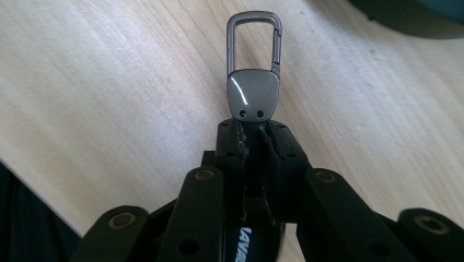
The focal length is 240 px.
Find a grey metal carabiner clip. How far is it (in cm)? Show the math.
Location: (253, 84)
Edge pixels: (228, 66), (279, 66)
Span in pixels = 279 - 228 = 51 px
True span ~ 1.7 cm
Distance = focal length * true span / span in pixels = 240 * 1.7 / 51 = 8.0 cm
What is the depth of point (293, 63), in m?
0.12
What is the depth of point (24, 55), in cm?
11.9
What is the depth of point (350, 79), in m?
0.12
